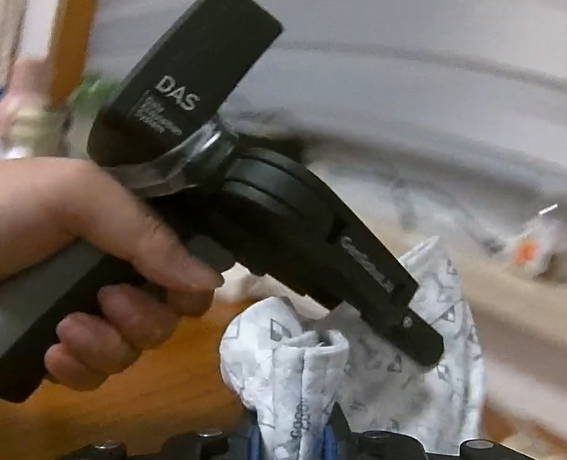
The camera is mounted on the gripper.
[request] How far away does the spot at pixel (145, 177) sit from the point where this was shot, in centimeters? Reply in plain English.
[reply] The camera is separated from the spot at pixel (145, 177) by 16.5 cm.
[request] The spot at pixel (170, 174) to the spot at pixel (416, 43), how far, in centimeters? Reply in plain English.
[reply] The real-world distance between the spot at pixel (170, 174) and the spot at pixel (416, 43) is approximately 42.5 cm.
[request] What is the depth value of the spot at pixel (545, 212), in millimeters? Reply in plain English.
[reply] The camera is separated from the spot at pixel (545, 212) by 369 mm.
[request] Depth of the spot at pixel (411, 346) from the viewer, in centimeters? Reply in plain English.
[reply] Along the camera's viewing axis, the spot at pixel (411, 346) is 19.0 cm out.
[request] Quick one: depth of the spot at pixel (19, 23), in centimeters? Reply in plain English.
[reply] The distance between the lens and the spot at pixel (19, 23) is 124.3 cm.
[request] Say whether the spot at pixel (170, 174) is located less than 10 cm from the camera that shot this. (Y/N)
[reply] N
